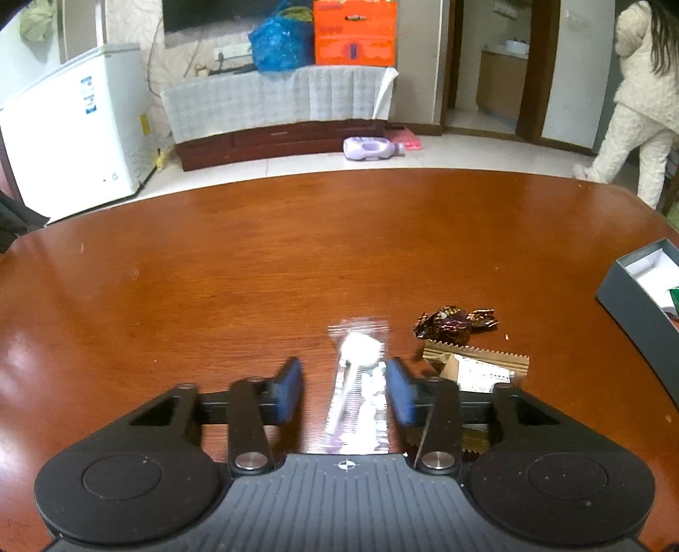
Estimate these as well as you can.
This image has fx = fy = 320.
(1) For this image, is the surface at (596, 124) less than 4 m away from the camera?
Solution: Yes.
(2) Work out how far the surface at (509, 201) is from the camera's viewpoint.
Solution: 0.335 m.
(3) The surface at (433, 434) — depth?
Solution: 0.074 m.
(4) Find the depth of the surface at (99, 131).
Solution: 1.060 m.
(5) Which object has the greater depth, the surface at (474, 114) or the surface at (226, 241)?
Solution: The surface at (474, 114).
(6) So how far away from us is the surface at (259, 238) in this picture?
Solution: 0.273 m.
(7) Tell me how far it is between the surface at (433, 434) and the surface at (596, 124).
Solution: 3.509 m.
